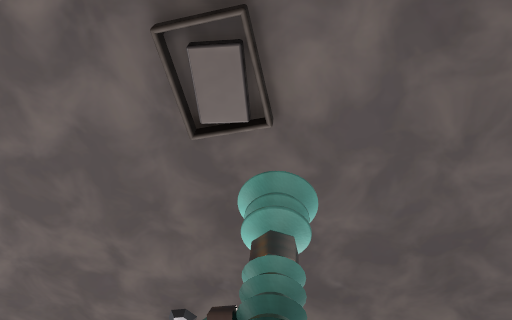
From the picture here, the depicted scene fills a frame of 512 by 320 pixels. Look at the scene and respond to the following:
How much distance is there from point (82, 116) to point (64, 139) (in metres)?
0.03

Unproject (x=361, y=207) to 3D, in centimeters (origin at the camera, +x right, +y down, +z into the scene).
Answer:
(8.3, 3.7, 31.5)

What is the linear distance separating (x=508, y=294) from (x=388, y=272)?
0.360ft

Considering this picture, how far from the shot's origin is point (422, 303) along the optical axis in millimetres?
373

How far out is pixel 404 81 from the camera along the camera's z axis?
25.5 centimetres

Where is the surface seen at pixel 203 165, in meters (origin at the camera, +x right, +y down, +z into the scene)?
(-0.040, 0.004, 0.305)

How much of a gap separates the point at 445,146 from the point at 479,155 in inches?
1.00

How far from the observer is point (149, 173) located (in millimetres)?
314

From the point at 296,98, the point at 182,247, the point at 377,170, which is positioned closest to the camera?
the point at 296,98

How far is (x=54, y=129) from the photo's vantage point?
0.977 feet

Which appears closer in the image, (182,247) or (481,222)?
(481,222)

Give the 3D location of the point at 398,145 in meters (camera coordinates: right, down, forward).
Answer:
(0.100, -0.010, 0.281)

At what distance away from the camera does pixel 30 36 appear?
259 mm

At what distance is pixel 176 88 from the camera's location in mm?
261

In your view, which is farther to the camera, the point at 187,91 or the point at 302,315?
the point at 187,91

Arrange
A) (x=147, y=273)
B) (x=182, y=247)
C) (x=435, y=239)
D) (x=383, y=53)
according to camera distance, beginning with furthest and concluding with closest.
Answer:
(x=147, y=273)
(x=182, y=247)
(x=435, y=239)
(x=383, y=53)

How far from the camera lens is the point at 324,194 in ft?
1.02

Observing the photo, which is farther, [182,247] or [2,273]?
[2,273]

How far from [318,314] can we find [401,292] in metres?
0.08

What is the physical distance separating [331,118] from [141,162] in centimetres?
14.7

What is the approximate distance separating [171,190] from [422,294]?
0.805ft

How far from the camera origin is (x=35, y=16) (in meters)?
0.25

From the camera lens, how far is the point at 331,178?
30.2 centimetres
